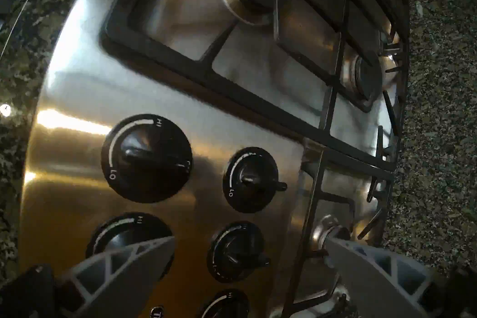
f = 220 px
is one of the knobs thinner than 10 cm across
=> yes
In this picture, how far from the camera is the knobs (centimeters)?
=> 14.3 cm
